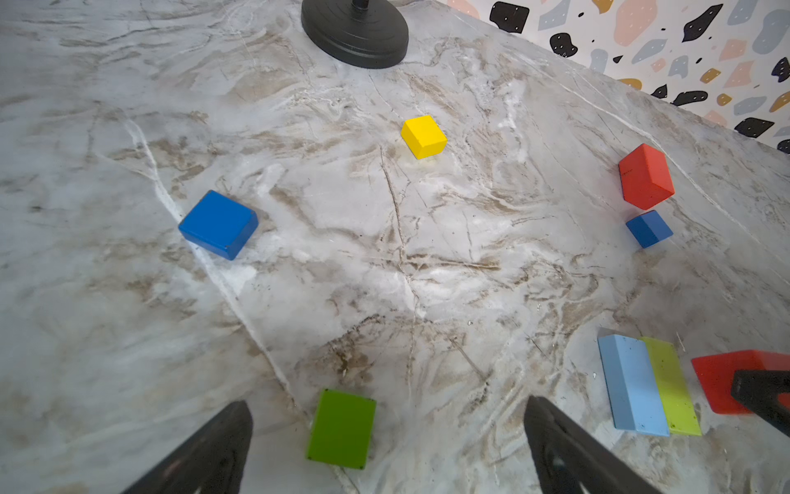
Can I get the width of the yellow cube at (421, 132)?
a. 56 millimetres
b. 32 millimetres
b

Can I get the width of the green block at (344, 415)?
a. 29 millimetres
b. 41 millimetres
a

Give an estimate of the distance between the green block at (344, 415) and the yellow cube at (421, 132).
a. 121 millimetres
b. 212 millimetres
b

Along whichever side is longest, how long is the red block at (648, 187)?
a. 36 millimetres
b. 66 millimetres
b

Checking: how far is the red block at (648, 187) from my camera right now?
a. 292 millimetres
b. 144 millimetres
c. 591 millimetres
a

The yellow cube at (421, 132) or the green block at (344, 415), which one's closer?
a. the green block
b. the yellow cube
a

